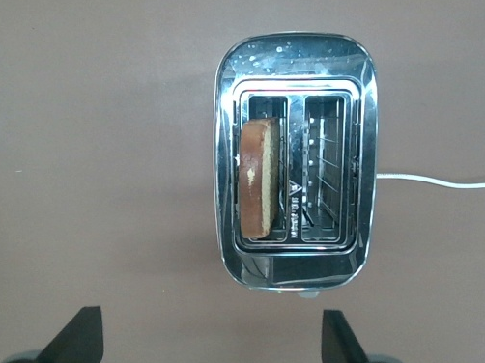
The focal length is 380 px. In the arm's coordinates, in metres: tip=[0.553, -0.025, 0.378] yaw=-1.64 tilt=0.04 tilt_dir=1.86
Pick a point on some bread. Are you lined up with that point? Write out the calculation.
Bread: at (257, 179)
Where the gripper would land: (235, 216)
Error right in the image ≈ 0.020 m
Error up in the image ≈ 0.042 m
Image right, in the arm's axes = (cos(yaw), sin(yaw)) = (cos(-1.64), sin(-1.64)) = (-0.069, -0.998)
Image up, in the arm's axes = (-sin(yaw), cos(yaw)) = (0.998, -0.069)
Move = error right * image right + error up * image up = 0.020 * (-0.069, -0.998) + 0.042 * (0.998, -0.069) = (0.041, -0.023) m
Target = tip + move = (0.553, -0.025) + (0.041, -0.023) = (0.594, -0.048) m
Distance to move = sqrt(0.041^2 + (-0.023)^2) = 0.047 m
Lined up (within 0.02 m)? 0.047 >= 0.02, so no
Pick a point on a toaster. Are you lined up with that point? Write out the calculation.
Toaster: at (295, 56)
Where the gripper would land: (235, 216)
Error right in the image ≈ 0.056 m
Error up in the image ≈ 0.148 m
Image right, in the arm's axes = (cos(yaw), sin(yaw)) = (cos(-1.64), sin(-1.64)) = (-0.069, -0.998)
Image up, in the arm's axes = (-sin(yaw), cos(yaw)) = (0.998, -0.069)
Move = error right * image right + error up * image up = 0.056 * (-0.069, -0.998) + 0.148 * (0.998, -0.069) = (0.144, -0.066) m
Target = tip + move = (0.553, -0.025) + (0.144, -0.066) = (0.697, -0.091) m
Distance to move = sqrt(0.144^2 + (-0.066)^2) = 0.158 m
Lined up (within 0.02 m)? 0.158 >= 0.02, so no
